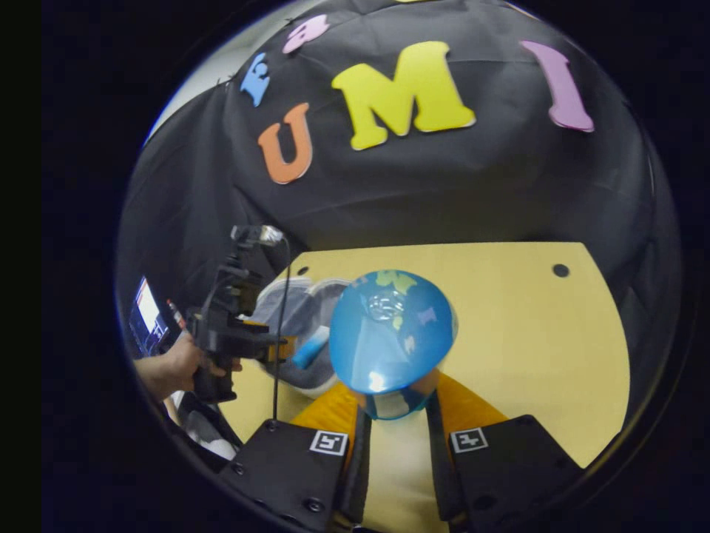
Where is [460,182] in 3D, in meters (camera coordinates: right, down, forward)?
(0.296, -0.288, 0.628)

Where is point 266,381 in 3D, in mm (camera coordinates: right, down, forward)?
(-230, 308, 507)

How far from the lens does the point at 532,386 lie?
0.892 ft

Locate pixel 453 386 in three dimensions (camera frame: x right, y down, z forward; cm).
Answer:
(4.8, 6.8, 10.0)

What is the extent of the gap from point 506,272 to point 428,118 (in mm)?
531

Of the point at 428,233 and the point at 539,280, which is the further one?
the point at 428,233

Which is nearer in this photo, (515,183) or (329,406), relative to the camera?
(329,406)

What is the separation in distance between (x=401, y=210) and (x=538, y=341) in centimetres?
60.1

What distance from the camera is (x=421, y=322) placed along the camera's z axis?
0.230 ft

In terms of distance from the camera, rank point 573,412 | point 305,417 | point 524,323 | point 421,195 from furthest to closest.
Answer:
1. point 421,195
2. point 524,323
3. point 573,412
4. point 305,417

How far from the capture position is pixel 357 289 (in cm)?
8.6

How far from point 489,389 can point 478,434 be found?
1.128 ft

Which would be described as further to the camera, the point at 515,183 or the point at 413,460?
the point at 515,183

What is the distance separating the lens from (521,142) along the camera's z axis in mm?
465

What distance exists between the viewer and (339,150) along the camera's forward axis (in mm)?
737

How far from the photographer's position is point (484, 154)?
0.541 metres

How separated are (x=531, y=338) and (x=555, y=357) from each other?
0.221 feet

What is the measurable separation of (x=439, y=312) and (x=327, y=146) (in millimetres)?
843

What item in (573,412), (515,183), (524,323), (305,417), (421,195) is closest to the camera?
(305,417)

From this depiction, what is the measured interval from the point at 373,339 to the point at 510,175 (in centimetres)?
71.1

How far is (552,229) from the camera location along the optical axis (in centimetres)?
56.0

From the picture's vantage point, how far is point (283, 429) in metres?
0.069

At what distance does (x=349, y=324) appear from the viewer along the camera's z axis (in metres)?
0.077
